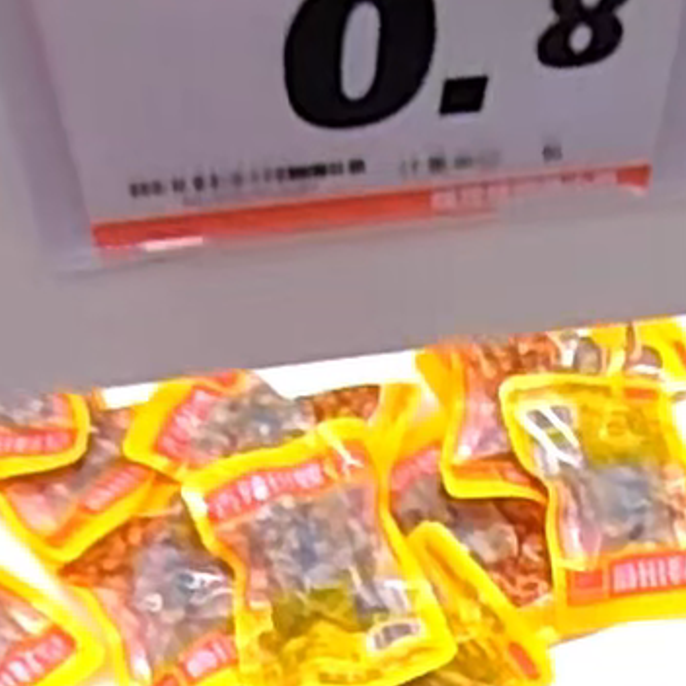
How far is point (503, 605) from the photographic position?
1.873ft

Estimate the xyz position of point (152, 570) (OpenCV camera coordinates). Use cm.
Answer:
(-7.7, 9.2, 58.9)

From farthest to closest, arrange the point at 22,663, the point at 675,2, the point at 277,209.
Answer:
the point at 22,663 → the point at 277,209 → the point at 675,2

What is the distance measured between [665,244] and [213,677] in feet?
1.26

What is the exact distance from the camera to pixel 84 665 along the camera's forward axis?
571 mm

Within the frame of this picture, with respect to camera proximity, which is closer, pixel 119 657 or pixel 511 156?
pixel 511 156

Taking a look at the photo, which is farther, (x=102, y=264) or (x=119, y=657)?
(x=119, y=657)

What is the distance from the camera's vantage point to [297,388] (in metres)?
0.66

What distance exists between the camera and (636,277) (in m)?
0.23

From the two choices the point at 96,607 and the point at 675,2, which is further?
the point at 96,607

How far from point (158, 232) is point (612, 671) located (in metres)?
0.41

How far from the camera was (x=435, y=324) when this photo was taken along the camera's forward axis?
22.9cm

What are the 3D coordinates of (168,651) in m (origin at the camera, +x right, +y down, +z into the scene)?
(-0.069, 0.122, 0.571)

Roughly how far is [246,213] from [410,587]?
377mm

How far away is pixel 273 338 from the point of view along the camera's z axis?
0.750 ft

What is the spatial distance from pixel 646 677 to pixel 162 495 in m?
0.21

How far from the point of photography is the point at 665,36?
0.19 m

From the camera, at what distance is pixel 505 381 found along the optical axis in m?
0.63

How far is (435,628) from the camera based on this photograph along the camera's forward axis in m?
0.55

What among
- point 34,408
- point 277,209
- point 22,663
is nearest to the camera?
point 277,209

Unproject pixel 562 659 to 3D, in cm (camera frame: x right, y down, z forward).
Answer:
(8.8, 12.8, 57.4)

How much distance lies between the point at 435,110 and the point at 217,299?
47 millimetres

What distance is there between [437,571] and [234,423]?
0.12 metres
